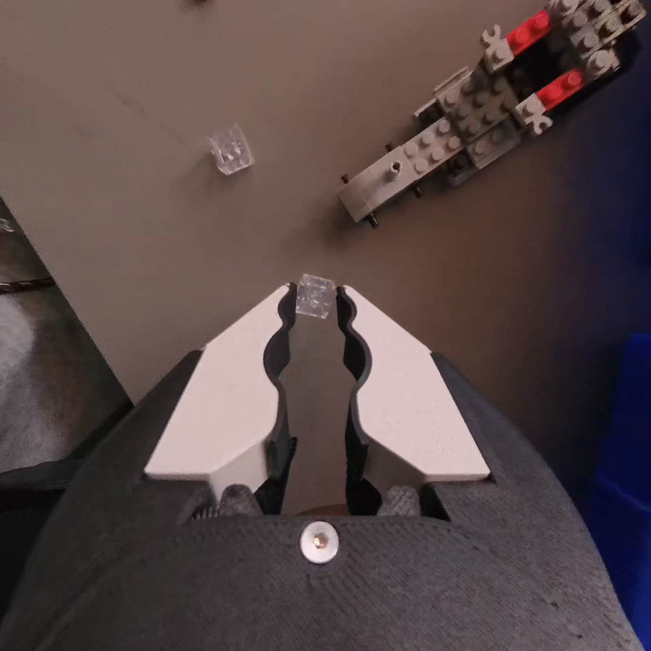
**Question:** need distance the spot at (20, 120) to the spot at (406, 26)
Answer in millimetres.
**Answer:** 200

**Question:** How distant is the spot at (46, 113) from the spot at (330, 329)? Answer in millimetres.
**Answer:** 185

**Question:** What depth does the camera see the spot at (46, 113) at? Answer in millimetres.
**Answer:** 162

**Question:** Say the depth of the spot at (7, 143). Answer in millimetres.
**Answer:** 166

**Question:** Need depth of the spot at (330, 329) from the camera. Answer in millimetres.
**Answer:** 169

